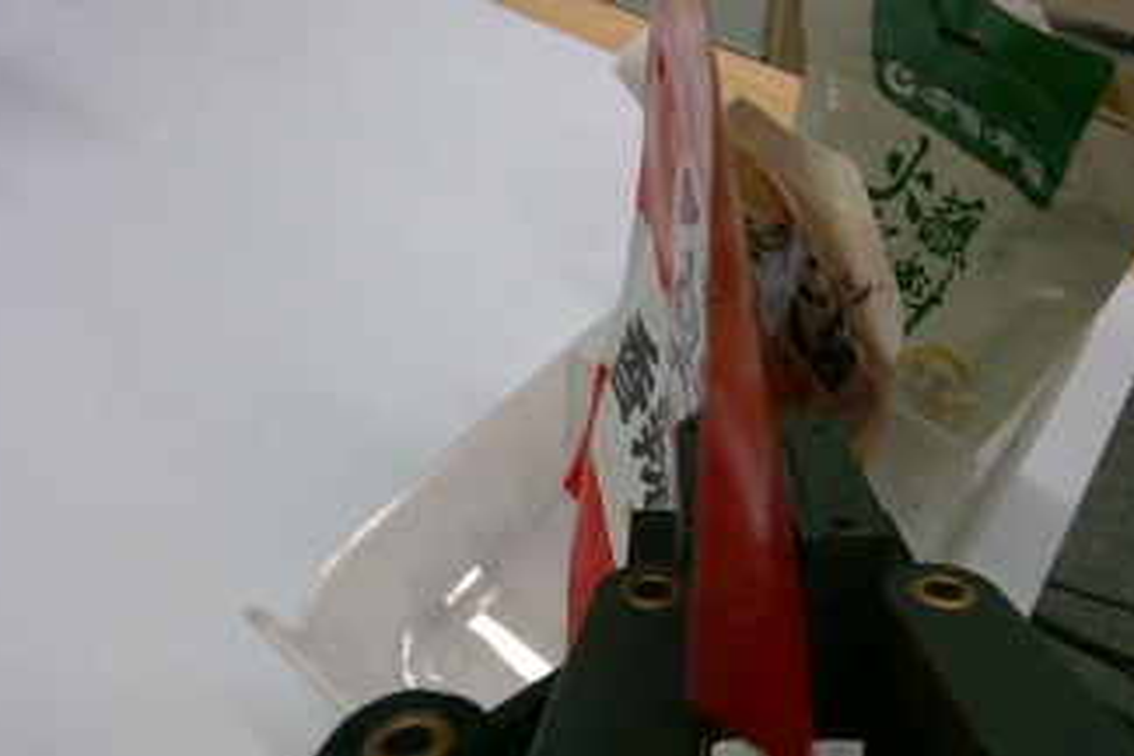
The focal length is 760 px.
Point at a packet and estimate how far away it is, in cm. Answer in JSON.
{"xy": [1023, 148], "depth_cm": 21.0}
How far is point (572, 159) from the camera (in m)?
0.422
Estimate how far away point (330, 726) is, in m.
0.235
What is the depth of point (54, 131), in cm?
41.7
